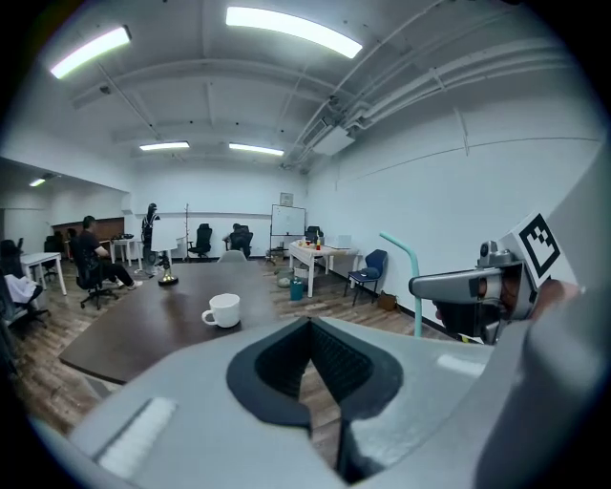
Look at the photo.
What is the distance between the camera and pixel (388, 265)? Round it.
2.0 m

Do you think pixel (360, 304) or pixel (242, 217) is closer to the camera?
pixel (360, 304)

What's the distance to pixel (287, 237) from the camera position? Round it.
4.6 m

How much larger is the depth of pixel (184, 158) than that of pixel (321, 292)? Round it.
0.6 m

